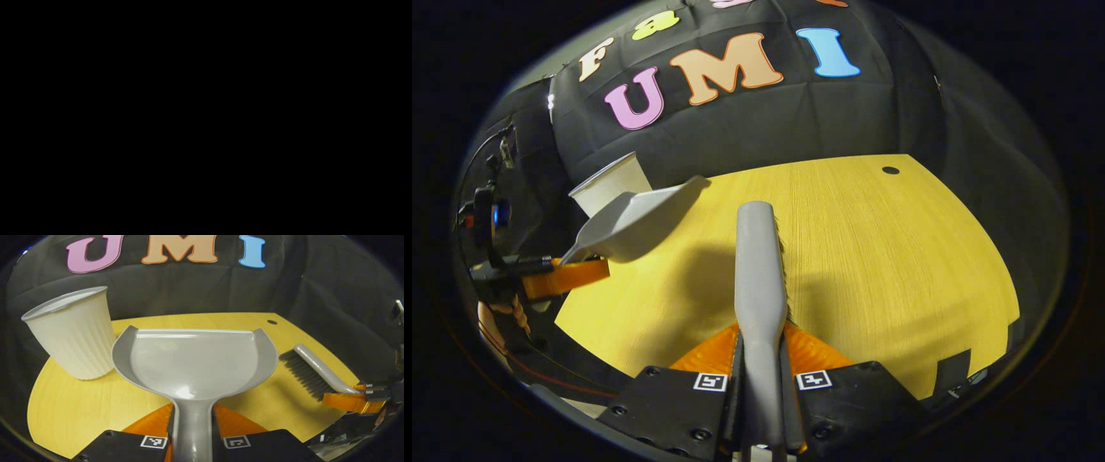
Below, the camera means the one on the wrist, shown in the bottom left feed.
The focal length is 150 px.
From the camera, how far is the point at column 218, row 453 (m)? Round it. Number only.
0.06
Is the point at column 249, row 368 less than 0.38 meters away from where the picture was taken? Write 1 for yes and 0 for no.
1
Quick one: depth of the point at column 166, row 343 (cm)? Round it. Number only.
20
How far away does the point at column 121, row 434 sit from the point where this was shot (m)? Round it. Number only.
0.06
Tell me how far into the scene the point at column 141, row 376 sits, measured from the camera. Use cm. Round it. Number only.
16
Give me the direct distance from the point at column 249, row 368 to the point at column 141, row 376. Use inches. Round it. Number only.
5
